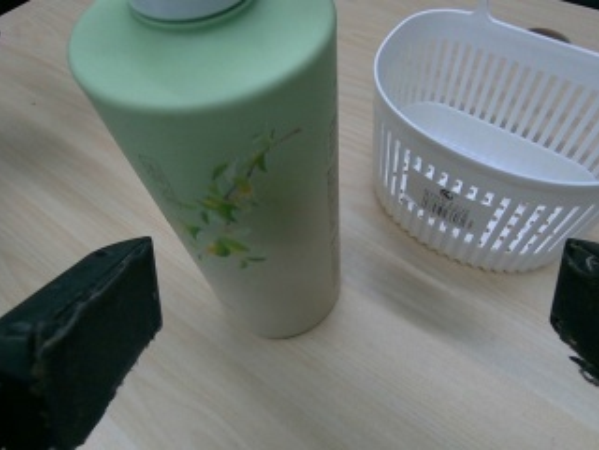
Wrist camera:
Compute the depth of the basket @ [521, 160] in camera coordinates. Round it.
about 12 inches
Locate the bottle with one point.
[229, 169]
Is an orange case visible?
no
